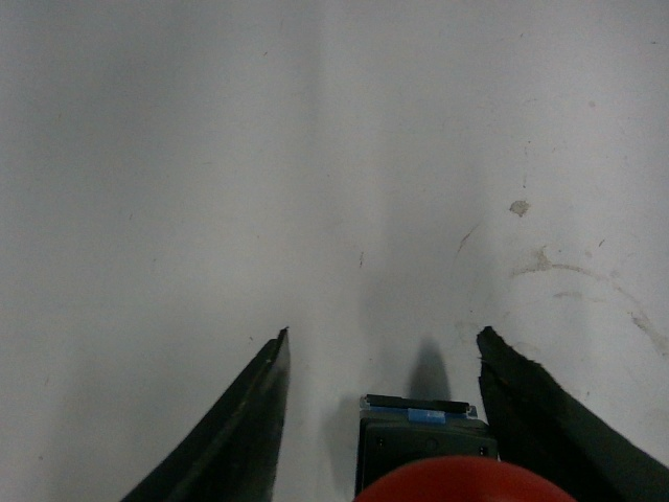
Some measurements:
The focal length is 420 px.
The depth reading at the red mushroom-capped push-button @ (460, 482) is 0.06 m.
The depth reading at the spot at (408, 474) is 0.07 m.
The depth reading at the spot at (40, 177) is 0.13 m.
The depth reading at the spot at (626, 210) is 0.12 m.
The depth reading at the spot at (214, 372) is 0.12 m.
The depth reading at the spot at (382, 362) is 0.12 m.
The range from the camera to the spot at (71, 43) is 0.14 m.
